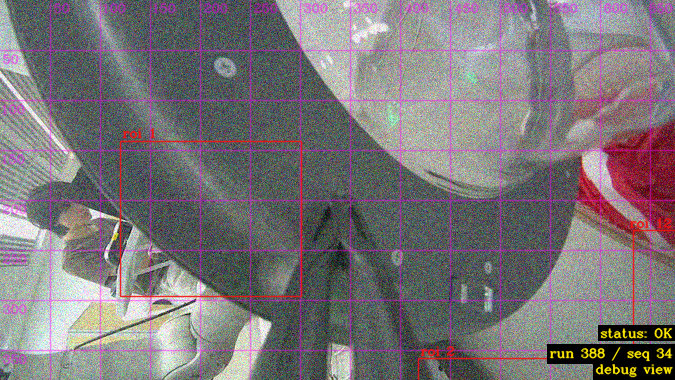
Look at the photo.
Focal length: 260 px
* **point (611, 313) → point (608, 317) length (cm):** 0.8
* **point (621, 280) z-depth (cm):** 39.8
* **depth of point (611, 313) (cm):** 40.1
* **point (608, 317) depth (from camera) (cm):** 40.4
